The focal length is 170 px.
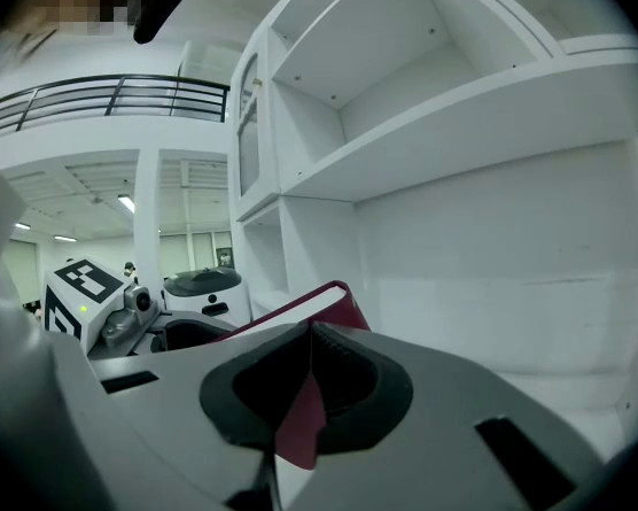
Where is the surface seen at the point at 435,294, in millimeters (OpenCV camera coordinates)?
(263, 92, 351)

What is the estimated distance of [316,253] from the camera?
0.370 m

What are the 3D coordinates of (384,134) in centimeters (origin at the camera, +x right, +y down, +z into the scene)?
(6.9, -12.2, 14.8)

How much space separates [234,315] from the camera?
1035mm

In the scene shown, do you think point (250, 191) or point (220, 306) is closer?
point (250, 191)

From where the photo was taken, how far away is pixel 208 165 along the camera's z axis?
1999 mm

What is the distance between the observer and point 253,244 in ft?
1.799

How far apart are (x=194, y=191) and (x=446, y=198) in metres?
3.542

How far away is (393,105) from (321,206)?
321mm

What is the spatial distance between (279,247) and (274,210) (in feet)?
0.850

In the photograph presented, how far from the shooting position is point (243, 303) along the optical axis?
1.115m

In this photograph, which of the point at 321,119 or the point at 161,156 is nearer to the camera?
the point at 321,119

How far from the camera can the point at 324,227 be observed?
0.387m

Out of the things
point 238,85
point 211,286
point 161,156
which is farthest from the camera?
point 161,156

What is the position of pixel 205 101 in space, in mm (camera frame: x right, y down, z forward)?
(-1559, -2092, 1595)

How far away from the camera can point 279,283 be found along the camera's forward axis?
0.607 metres

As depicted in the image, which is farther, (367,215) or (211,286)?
(211,286)

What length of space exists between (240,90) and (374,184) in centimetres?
64.8

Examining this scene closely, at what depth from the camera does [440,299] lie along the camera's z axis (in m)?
0.343

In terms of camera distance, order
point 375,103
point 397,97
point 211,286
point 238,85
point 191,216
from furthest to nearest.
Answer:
point 191,216
point 211,286
point 238,85
point 375,103
point 397,97

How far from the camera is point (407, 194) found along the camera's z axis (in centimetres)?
36.3

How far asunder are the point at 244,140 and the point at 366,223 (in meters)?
0.447

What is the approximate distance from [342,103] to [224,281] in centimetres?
110.8
